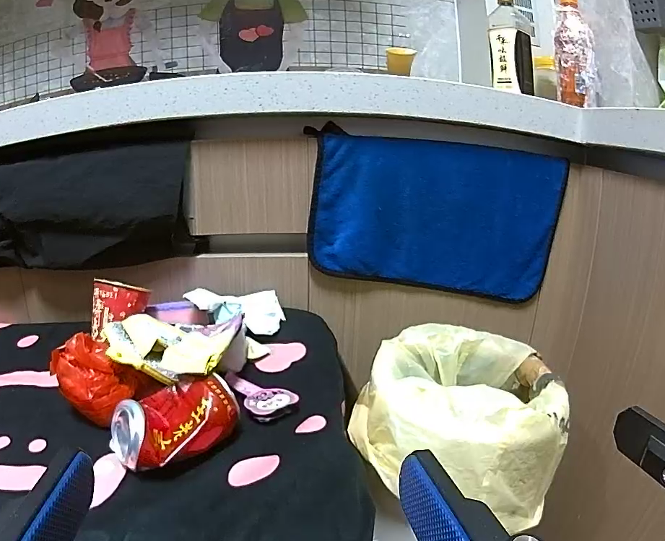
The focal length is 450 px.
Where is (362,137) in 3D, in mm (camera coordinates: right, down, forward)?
(43, -172, 561)

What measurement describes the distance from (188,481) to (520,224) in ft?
1.784

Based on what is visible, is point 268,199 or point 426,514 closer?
point 426,514

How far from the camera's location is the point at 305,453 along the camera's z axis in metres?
0.349

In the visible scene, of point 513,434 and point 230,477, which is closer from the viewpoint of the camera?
point 230,477

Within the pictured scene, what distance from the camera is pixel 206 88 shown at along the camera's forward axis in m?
0.504

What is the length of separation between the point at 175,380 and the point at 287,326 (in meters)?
0.215

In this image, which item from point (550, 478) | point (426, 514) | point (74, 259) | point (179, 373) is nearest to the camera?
point (426, 514)

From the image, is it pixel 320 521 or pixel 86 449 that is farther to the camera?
pixel 86 449

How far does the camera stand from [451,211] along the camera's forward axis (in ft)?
1.954

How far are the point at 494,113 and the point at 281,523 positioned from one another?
1.761 feet

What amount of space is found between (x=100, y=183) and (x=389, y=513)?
52.7 centimetres

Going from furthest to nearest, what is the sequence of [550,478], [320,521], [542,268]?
[542,268], [550,478], [320,521]

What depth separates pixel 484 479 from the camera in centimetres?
36.8

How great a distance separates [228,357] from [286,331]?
115 millimetres

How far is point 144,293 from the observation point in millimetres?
491

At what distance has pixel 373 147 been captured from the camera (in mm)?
565

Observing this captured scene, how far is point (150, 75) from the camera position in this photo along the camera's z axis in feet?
3.327

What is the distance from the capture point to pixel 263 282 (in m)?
0.604

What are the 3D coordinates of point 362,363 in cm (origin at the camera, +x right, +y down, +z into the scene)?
(4.6, 13.6, 64.9)

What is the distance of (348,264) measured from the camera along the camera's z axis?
0.598 m

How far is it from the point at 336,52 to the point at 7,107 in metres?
0.928

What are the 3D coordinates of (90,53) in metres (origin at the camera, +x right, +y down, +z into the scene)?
(-0.608, -0.615, 0.970)
